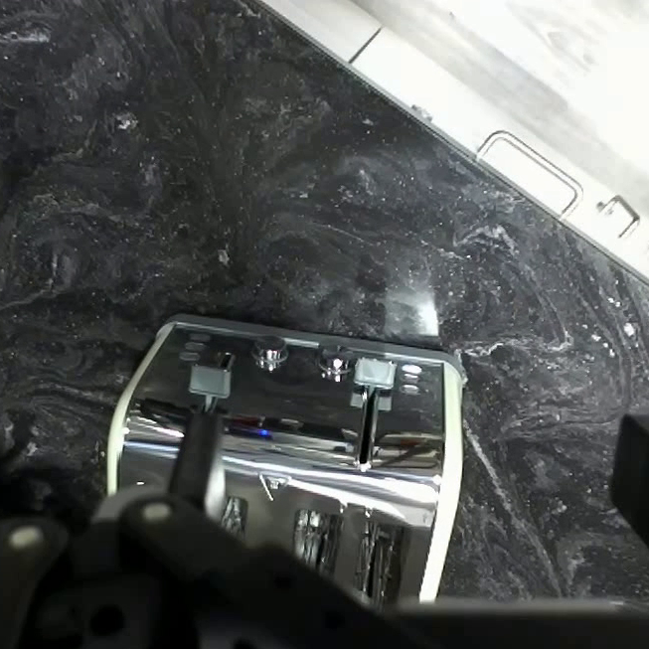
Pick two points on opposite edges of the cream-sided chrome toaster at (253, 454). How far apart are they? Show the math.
True size ≈ 26.8 cm
Opposite edges: (109, 434), (460, 484)
Size in the image = sqrt((460 - 109)^2 + (484 - 434)^2) = 355 px
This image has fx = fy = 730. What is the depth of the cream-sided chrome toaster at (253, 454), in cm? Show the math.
Distance from the camera = focal length * true size / size in the image = 730 * 26.8 / 355 = 55.1 cm
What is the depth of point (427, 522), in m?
0.55
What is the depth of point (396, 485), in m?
0.54
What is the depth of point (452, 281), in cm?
61.0
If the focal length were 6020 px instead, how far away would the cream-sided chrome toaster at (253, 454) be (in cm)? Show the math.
Distance from the camera = focal length * true size / size in the image = 6020 * 26.8 / 355 = 454.5 cm
